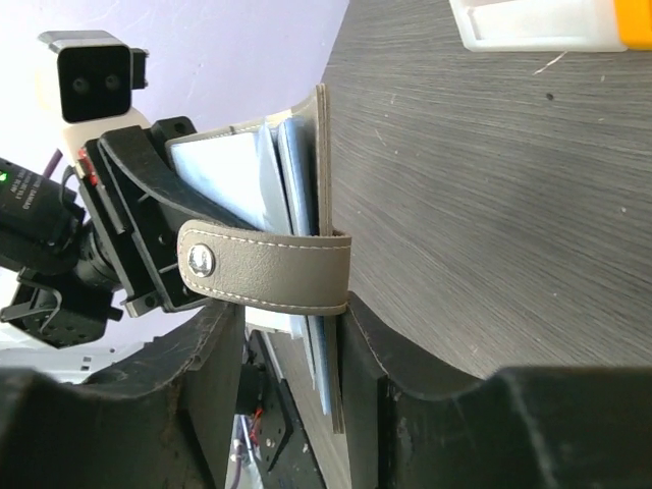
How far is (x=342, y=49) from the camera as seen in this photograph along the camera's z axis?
610 millimetres

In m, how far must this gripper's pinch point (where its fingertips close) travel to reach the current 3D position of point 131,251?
0.126

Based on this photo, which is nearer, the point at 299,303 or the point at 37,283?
the point at 299,303

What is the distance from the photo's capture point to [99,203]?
0.743ft

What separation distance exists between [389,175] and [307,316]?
319 mm

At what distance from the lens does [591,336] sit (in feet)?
0.719

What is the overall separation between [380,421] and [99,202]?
209 millimetres

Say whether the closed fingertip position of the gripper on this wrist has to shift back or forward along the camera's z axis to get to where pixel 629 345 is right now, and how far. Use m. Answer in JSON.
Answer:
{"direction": "forward", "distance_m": 0.054}

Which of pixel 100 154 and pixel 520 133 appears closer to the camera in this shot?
pixel 100 154

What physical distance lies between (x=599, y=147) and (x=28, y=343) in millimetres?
422

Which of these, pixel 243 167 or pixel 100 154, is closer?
pixel 243 167

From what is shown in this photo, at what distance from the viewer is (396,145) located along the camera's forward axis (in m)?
0.421

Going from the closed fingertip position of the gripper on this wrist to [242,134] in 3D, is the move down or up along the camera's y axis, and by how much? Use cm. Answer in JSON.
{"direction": "up", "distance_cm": 4.9}

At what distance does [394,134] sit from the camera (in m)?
0.431

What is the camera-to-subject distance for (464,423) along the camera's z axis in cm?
4.5

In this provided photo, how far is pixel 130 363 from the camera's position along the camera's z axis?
3.13 inches

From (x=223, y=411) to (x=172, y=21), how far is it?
667mm

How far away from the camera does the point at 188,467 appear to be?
0.071 meters

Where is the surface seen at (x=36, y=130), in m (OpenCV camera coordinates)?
(-0.431, -0.169, 0.623)

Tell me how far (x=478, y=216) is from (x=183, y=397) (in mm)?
272

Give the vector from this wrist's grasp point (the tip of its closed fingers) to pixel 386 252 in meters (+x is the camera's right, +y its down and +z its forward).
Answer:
(0.066, -0.011, 0.246)

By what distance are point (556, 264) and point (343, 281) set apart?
17.6cm

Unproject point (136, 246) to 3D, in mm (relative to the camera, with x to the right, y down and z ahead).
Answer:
(-102, 1, 230)

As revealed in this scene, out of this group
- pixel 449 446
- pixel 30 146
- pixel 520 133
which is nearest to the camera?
pixel 449 446

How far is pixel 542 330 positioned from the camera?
24.3 cm

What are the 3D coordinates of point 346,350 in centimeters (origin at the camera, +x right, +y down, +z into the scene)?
(0.5, 2.6, 10.9)

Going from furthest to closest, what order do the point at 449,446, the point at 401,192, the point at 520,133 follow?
the point at 401,192 > the point at 520,133 > the point at 449,446
